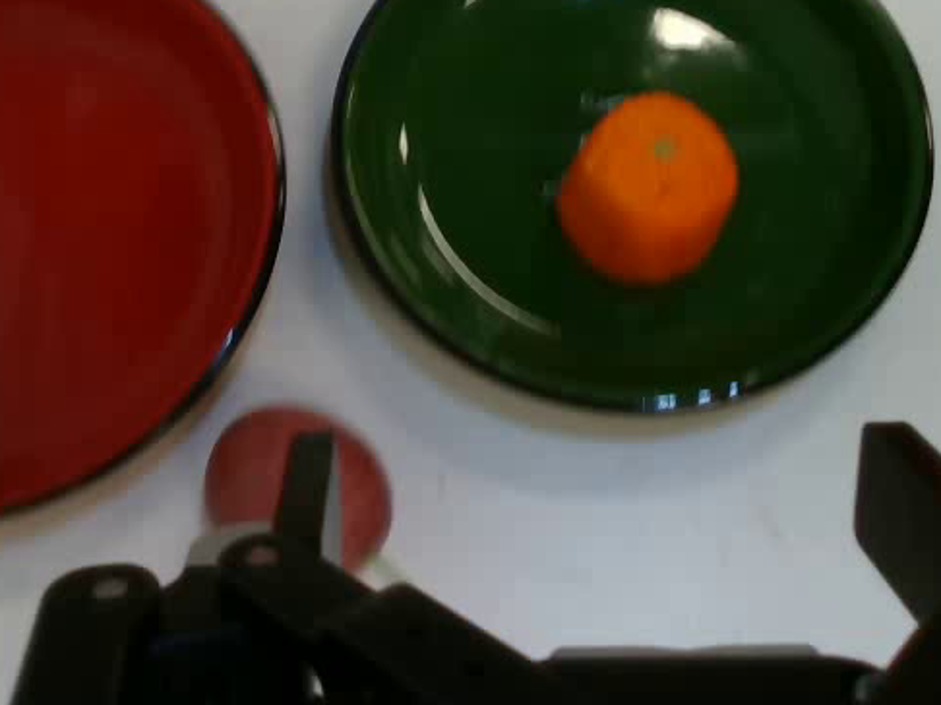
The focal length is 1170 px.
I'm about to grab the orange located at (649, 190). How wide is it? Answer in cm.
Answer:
6 centimeters
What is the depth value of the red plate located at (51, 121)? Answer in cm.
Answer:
49 centimeters
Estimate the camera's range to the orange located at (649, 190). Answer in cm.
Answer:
42 centimeters
